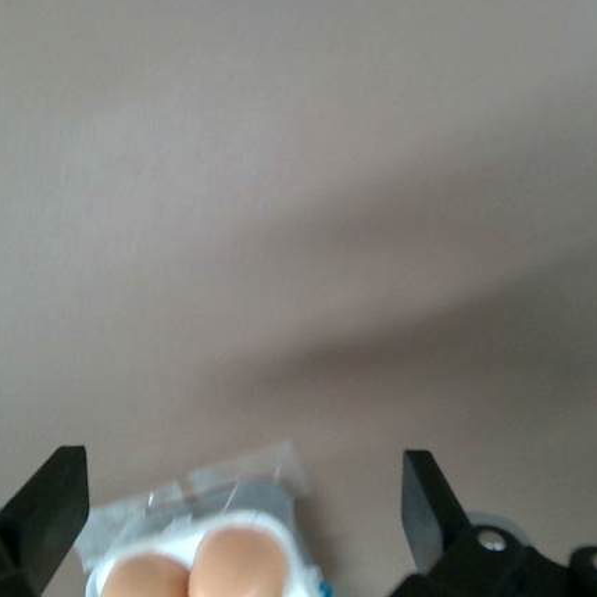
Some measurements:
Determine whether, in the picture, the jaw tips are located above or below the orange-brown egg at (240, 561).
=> In the picture, the jaw tips are above the orange-brown egg at (240, 561).
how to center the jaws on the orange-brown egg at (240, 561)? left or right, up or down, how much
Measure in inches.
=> Go 0.3 inches to the left and 3.0 inches down.
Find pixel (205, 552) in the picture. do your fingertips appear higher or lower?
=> In the picture, the fingertips appear higher than pixel (205, 552).
